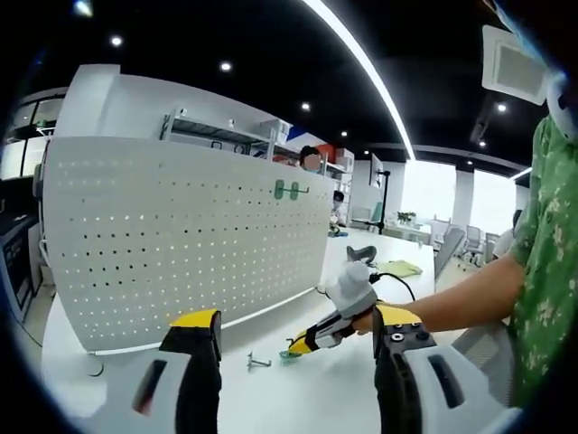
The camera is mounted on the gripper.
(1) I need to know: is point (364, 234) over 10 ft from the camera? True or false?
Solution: false
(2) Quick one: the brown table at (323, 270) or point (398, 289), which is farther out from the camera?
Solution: not in view
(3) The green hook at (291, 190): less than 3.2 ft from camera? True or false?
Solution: true
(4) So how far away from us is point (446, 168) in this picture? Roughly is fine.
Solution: approximately 14 ft
